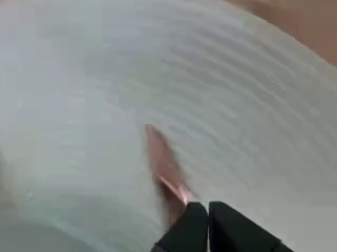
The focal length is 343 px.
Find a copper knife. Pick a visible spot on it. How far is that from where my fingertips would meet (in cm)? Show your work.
Where the fingertips would meet: at (218, 218), depth ≈ 10.9 cm
Copper knife: at (164, 167), depth ≈ 16.8 cm
Ahead = object depth - fingertip depth = 16.8 - 10.9 = 5.9 cm
Right of the fingertips ≈ -2.1 cm
Down from the fingertips ≈ -1.5 cm
Straight-line distance = sqrt(ahead^2 + right^2 + down^2) = sqrt(5.9^2 + (-2.1)^2 + (-1.5)^2) = 6.4 cm
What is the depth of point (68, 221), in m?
0.195
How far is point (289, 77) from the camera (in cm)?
14.1
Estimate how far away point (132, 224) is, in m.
0.180
